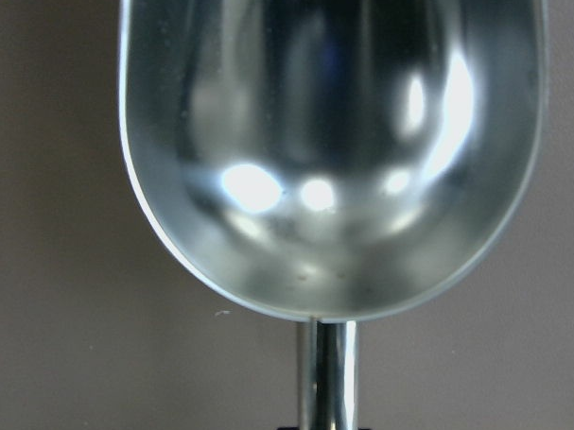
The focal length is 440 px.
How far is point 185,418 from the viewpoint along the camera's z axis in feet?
0.64

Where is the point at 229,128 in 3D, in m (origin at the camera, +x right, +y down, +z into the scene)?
(-0.016, -0.025, 0.124)

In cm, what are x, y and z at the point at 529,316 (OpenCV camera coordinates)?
(9.5, 4.0, 17.1)

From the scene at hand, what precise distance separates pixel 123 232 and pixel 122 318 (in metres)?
0.04

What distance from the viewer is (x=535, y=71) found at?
119 millimetres

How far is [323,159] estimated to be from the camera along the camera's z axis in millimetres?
126

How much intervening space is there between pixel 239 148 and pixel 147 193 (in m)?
0.03

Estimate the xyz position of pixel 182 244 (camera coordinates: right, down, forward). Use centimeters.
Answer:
(-2.7, 0.8, 11.5)

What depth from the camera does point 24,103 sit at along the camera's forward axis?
139mm

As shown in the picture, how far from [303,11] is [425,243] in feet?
0.24

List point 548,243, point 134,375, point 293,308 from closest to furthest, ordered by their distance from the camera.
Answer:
point 293,308 → point 548,243 → point 134,375

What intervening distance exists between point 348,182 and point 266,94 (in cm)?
3.4

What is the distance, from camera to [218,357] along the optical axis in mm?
181

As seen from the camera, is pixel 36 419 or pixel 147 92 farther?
pixel 36 419

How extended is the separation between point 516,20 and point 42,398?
0.23 metres

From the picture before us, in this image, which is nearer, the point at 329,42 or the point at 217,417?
the point at 329,42

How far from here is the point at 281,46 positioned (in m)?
0.12

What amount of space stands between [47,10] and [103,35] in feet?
0.06

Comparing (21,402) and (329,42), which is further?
(21,402)

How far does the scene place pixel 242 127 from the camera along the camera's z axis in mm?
125

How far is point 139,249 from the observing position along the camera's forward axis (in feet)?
0.53

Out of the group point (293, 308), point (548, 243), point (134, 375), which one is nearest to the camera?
point (293, 308)

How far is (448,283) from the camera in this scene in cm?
11.5
